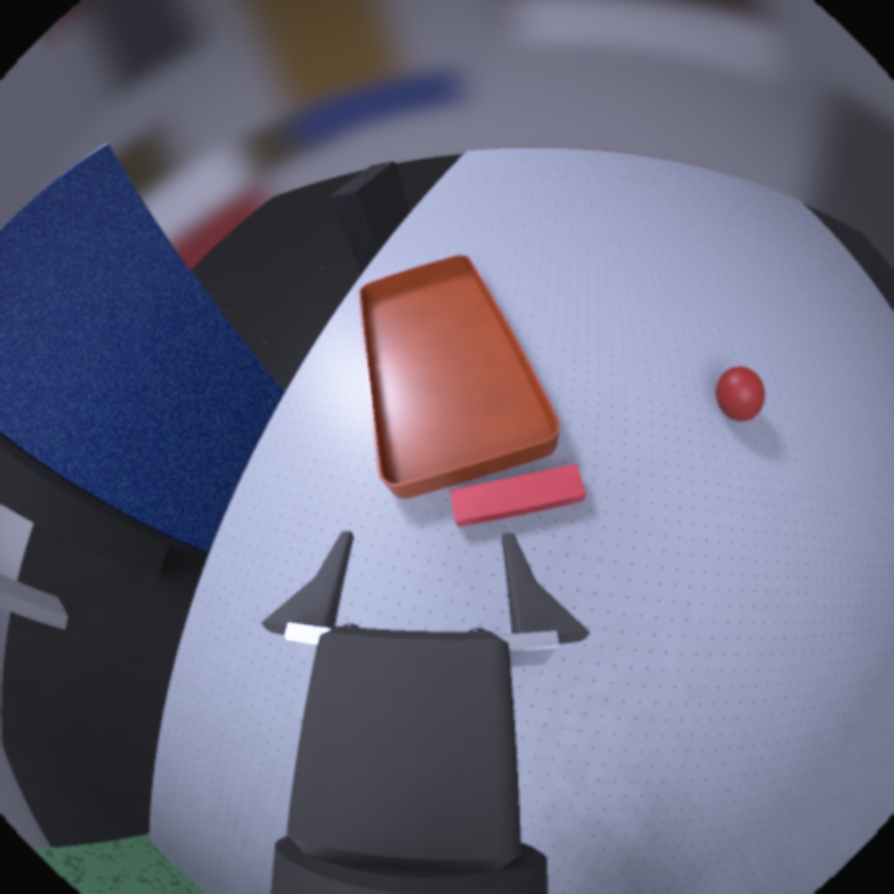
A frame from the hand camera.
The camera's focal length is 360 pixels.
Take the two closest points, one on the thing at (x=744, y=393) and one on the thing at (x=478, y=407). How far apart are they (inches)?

6.9

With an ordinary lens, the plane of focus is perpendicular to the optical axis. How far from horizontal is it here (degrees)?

32

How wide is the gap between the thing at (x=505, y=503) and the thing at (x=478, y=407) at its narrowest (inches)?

0.4

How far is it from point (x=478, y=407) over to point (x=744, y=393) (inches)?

10.6

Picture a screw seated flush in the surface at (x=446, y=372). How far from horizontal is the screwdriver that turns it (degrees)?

90

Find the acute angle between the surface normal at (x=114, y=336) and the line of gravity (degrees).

90

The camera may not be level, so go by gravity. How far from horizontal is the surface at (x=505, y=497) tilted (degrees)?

0

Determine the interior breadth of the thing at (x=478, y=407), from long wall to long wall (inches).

6.3

